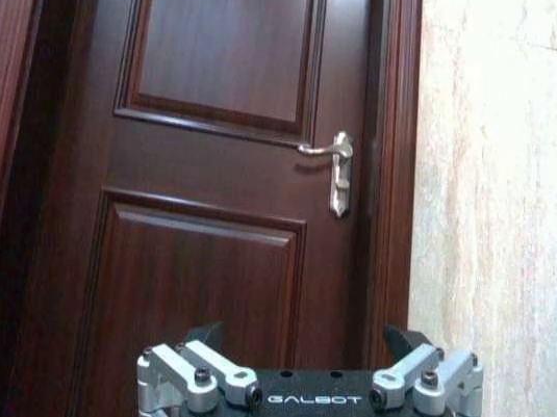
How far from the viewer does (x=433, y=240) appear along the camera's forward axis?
648 mm

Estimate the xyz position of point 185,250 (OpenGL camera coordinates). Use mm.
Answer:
(-198, -67, -726)

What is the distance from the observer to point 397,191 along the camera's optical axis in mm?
644

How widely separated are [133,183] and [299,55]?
0.433m

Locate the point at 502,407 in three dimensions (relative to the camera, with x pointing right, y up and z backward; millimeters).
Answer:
(417, -278, -607)

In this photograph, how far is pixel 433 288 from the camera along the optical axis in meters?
0.635

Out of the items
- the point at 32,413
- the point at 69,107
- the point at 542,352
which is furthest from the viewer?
the point at 69,107

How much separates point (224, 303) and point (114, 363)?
9.45 inches

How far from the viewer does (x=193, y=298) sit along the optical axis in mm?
713

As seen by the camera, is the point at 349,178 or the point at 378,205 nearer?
the point at 378,205

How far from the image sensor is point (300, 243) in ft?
2.410

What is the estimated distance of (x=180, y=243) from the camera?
0.727m

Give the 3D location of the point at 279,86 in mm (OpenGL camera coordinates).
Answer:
(3, 211, -786)

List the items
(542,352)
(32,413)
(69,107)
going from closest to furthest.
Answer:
(542,352)
(32,413)
(69,107)

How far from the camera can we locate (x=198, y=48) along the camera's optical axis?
2.600ft

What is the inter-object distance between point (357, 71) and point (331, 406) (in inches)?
29.98

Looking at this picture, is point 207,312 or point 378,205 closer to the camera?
point 378,205

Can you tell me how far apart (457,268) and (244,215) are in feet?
1.440

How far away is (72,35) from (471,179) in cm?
89.3

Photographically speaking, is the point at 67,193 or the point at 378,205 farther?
the point at 67,193

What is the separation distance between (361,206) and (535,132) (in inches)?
14.82

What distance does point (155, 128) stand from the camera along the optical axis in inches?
29.88

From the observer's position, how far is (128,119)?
0.760 metres
